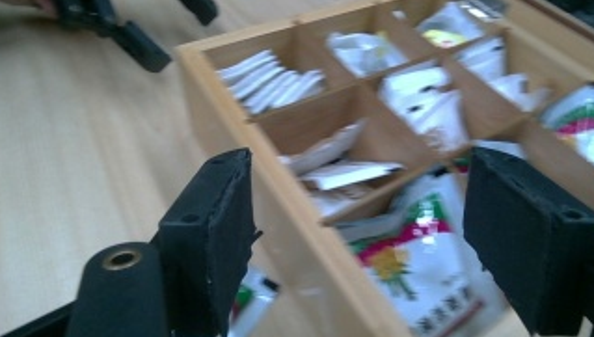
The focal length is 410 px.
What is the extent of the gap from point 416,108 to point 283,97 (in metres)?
0.080

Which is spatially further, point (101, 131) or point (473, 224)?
point (101, 131)

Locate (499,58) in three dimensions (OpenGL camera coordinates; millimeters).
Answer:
(147, 79, -279)

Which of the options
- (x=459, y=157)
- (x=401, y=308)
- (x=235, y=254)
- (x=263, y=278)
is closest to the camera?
(x=235, y=254)

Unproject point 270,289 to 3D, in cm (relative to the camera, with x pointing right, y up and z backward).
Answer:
(-1.4, -6.7, -22.9)

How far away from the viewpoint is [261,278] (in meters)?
0.232

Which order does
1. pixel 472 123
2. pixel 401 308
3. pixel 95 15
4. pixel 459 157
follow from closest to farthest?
pixel 401 308
pixel 459 157
pixel 472 123
pixel 95 15

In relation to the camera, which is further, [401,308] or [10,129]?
[10,129]

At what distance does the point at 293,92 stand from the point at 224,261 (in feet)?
0.597

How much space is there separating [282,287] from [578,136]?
198 millimetres

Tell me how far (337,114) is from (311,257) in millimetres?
99

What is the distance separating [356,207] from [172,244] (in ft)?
0.374

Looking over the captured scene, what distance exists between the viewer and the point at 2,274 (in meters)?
0.232

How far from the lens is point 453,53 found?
0.856 feet

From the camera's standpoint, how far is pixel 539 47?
0.876 ft

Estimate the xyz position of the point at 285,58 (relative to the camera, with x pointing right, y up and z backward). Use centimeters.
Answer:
(-0.7, 7.6, -27.9)

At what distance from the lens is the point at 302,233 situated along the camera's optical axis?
170 mm

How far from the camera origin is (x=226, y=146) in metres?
0.229

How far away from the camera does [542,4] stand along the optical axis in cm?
27.5

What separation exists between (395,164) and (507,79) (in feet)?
0.434

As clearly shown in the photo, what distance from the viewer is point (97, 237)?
247mm

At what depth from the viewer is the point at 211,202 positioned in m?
0.075

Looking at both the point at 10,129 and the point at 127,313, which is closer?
the point at 127,313
